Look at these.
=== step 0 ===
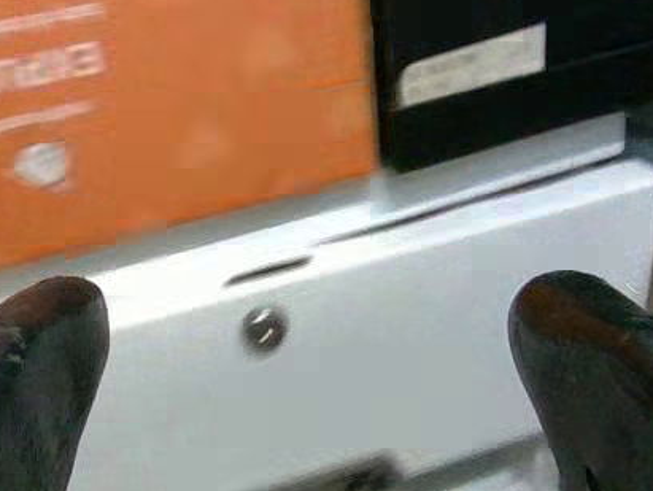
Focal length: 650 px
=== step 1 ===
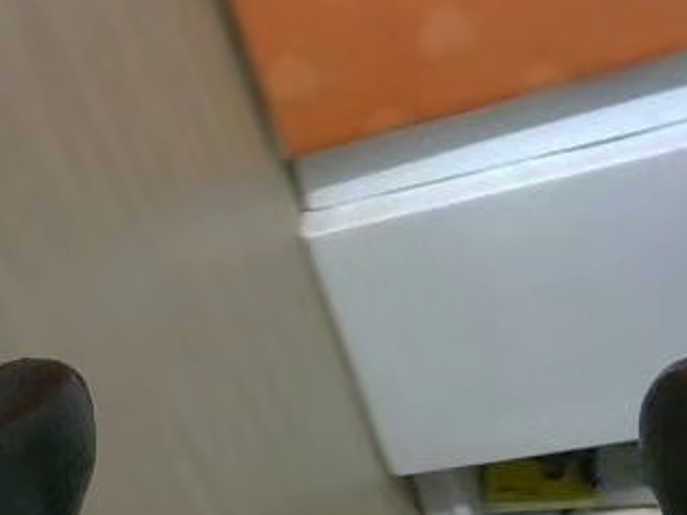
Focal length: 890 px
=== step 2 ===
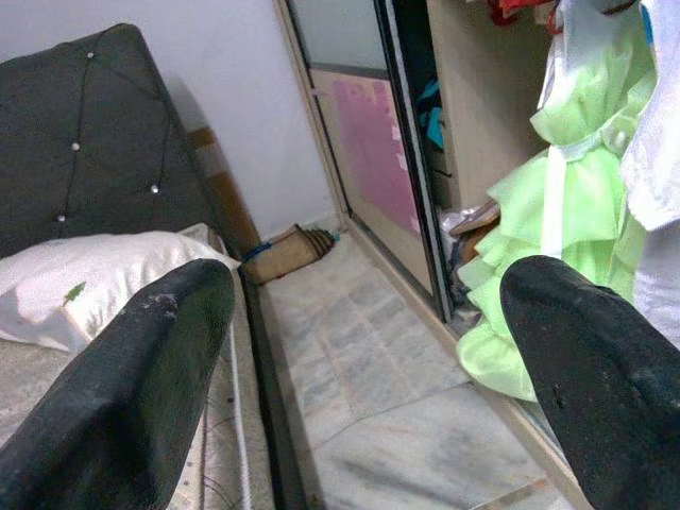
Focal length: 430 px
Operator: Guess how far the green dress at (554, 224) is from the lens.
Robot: 648 mm.
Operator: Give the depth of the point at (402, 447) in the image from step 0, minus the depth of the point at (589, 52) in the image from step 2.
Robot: -205 mm.
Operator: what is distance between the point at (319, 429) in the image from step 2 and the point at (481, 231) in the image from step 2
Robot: 607 mm.
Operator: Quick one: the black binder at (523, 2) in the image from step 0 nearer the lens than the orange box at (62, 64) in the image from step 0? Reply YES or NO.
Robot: NO.
